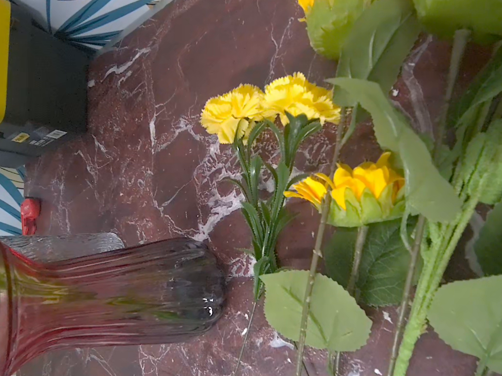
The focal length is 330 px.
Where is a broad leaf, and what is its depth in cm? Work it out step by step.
Location: (432, 200)
Edges: (354, 78), (445, 221)
Size in the image = √((445 − 354)² + (221 − 78)²) = 169 px
Actual size ≈ 9.2 cm
Depth = focal length × actual size ÷ size in the image = 330 × 9.2 ÷ 169 = 18.0 cm
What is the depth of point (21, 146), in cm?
61.1
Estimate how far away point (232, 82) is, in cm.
36.6
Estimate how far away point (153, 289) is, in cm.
28.8
